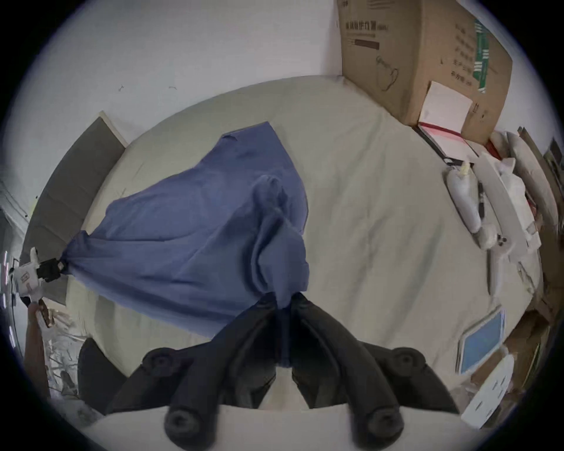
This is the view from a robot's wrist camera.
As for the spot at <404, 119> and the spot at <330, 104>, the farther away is the spot at <330, 104>.
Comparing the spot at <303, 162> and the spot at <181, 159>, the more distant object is the spot at <181, 159>.
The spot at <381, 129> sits 31.5 cm from the camera.
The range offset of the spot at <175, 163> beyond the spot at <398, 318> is 23.0 cm.
